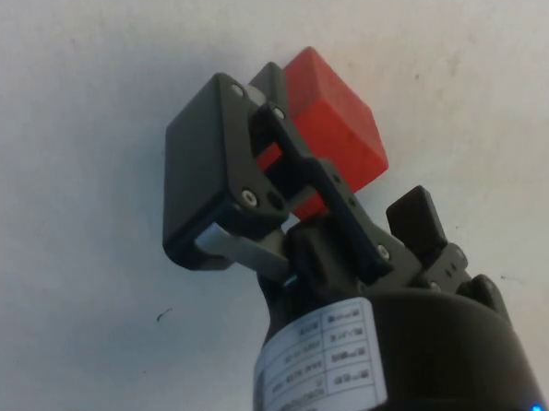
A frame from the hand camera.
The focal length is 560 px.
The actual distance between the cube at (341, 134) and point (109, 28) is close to 0.116 m.
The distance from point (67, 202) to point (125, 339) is 0.125 m.
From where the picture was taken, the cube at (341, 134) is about 0.235 m away.
